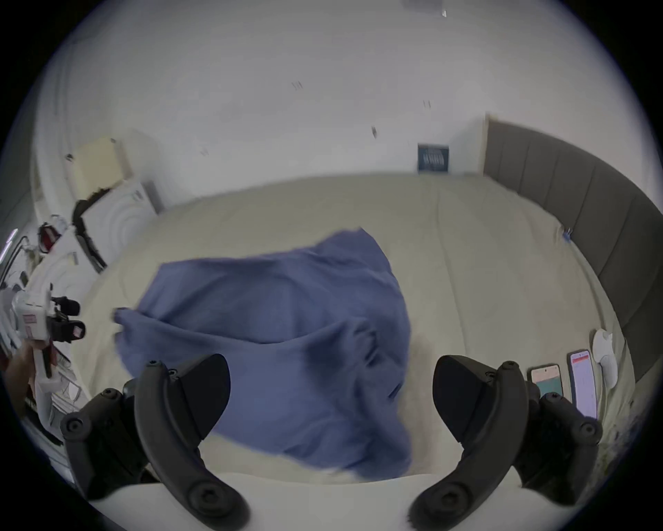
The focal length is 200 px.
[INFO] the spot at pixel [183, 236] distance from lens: 62.5 centimetres
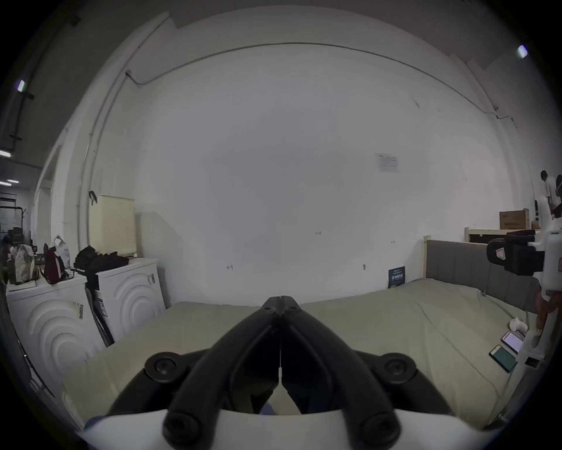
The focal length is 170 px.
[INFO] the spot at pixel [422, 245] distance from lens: 107.9 centimetres
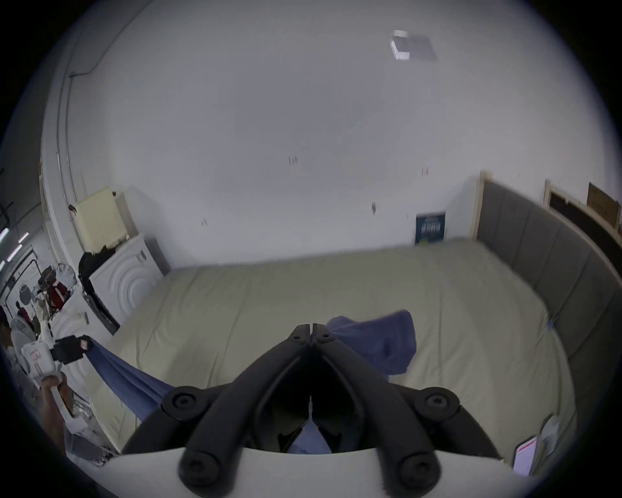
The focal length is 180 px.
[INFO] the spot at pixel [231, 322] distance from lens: 62.7 centimetres
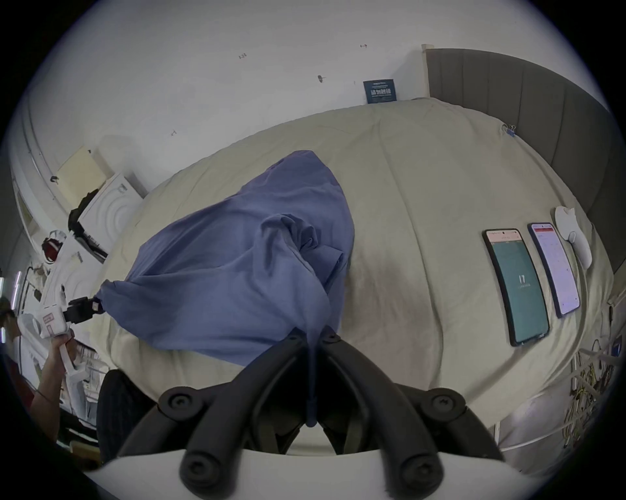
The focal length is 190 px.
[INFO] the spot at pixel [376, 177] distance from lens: 30.9 centimetres
